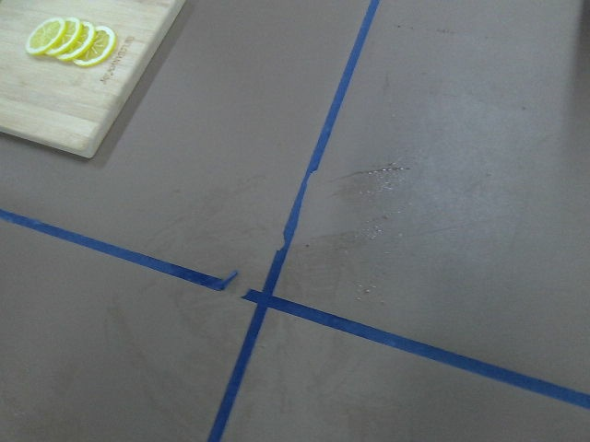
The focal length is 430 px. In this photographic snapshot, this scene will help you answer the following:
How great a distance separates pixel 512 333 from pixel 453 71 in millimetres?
258

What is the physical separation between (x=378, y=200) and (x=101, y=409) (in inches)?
11.81

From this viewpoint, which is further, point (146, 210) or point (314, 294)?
point (146, 210)

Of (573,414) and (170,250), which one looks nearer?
(573,414)

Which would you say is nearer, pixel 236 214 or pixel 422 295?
pixel 422 295

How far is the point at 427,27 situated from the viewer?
0.46 meters

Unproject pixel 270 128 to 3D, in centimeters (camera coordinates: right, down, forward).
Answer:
(-2.6, -9.4, 43.9)

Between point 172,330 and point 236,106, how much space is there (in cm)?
23.8

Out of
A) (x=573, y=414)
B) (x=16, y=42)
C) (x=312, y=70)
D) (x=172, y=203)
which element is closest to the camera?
(x=573, y=414)

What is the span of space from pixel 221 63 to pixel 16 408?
15.57 inches

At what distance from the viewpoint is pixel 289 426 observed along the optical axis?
13.02 inches

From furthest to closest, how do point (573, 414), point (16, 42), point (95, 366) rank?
point (16, 42) → point (95, 366) → point (573, 414)

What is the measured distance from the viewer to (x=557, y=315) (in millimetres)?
329

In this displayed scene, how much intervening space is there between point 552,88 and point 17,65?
59.3 centimetres

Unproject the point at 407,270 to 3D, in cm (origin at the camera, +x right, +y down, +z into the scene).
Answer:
(9.5, 4.3, 36.1)

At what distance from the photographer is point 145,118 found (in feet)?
1.55

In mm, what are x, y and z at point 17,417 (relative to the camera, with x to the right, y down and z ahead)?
(-242, 172, 368)

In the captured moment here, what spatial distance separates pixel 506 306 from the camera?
1.109 ft

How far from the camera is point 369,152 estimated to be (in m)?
0.41

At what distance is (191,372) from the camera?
1.176 ft

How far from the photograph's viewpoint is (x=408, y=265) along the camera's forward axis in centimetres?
36.3

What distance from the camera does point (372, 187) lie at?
0.40 metres

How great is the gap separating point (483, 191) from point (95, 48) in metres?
0.45
